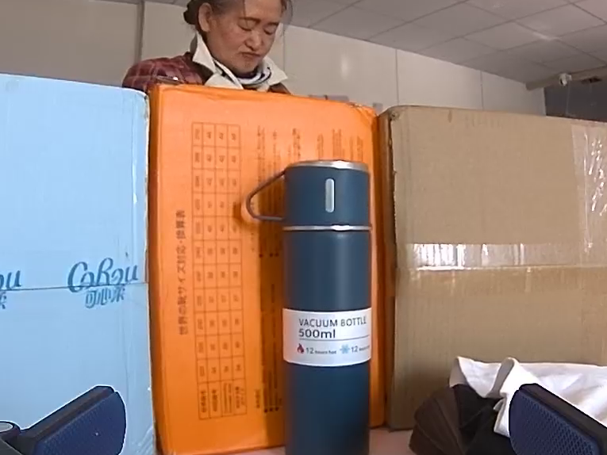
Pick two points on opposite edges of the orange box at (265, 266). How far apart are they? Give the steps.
Physical span ≈ 29.1 cm
Edges: (261, 93), (271, 446)
Apparent span = √((271 - 261)² + (446 - 93)²) = 353 px
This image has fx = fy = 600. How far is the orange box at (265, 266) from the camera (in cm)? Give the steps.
Depth = focal length · physical span / apparent span = 600 · 29.1 / 353 = 49.5 cm
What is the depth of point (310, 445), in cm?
43.1
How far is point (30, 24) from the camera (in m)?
3.154
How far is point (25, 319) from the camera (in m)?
0.354
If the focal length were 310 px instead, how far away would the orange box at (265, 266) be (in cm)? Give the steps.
Depth = focal length · physical span / apparent span = 310 · 29.1 / 353 = 25.6 cm
